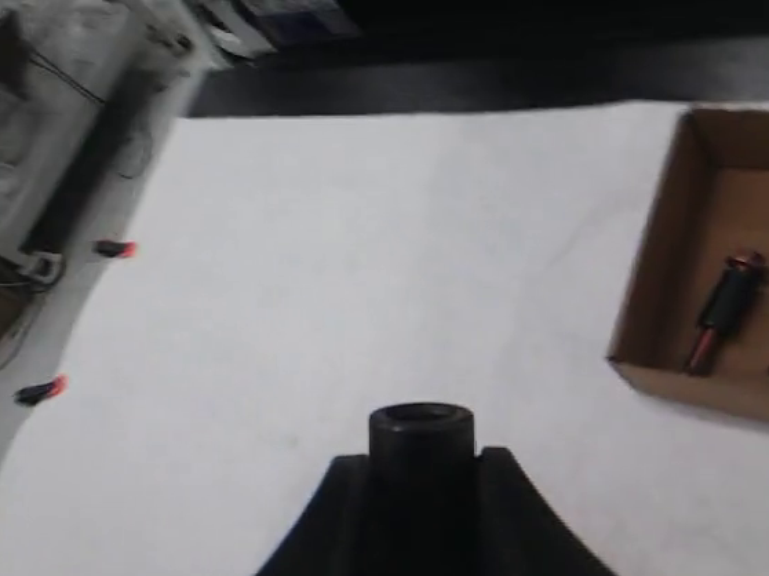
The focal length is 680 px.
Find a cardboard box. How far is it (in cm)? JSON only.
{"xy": [755, 179], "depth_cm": 39.2}
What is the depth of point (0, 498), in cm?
64.1
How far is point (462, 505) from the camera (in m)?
0.106
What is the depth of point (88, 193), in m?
2.295
